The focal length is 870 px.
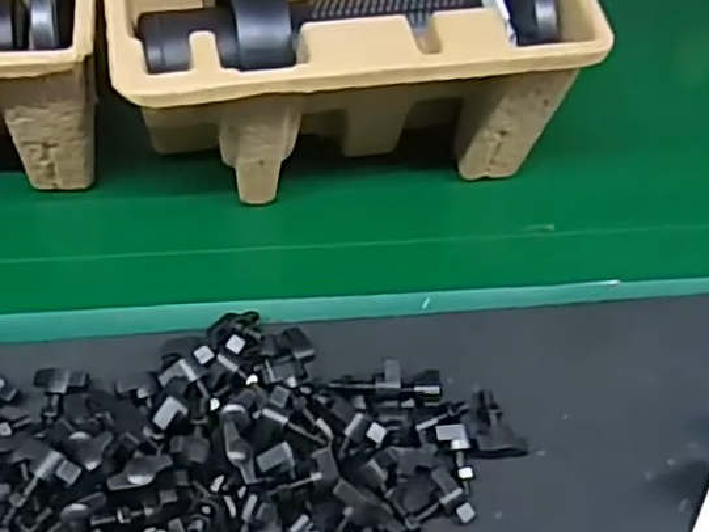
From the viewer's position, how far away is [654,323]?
443mm

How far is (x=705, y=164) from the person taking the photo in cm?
85.2

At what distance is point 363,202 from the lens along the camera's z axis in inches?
20.61

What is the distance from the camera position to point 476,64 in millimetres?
395

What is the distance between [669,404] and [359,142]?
0.675 feet

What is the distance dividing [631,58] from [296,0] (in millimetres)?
1312

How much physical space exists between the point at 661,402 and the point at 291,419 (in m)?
0.18

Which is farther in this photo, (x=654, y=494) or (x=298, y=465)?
(x=654, y=494)

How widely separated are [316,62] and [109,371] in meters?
0.17

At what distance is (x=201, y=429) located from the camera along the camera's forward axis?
354 millimetres

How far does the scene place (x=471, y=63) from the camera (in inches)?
15.53

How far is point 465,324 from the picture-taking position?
0.44 m

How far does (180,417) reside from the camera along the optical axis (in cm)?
35.4

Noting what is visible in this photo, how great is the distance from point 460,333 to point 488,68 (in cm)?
12.6

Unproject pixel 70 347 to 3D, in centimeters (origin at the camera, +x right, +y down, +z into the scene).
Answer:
(-13.6, 3.9, 40.4)

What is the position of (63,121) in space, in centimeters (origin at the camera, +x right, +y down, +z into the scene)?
(-13.9, -6.9, 40.7)

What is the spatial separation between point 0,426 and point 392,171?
0.28m

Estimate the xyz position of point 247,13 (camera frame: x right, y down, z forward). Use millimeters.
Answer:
(-50, -116, 402)

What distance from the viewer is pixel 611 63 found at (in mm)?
1691

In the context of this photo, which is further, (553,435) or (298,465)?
(553,435)
